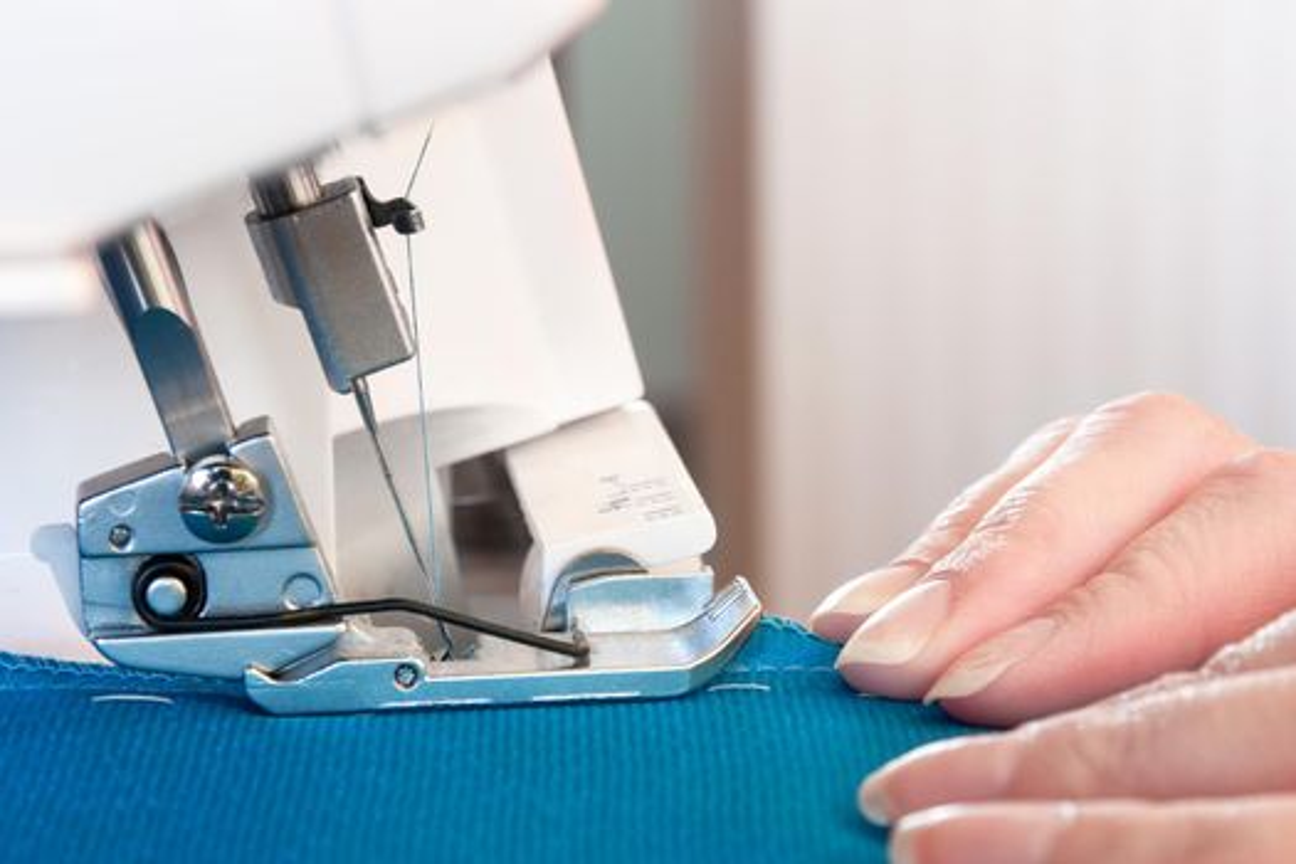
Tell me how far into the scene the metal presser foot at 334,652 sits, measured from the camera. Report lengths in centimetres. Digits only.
24.7
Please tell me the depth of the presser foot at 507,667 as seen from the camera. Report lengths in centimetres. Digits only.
24.8
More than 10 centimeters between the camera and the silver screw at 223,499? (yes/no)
yes
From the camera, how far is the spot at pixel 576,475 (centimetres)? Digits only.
27.7
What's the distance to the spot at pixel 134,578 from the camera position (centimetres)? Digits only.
24.7
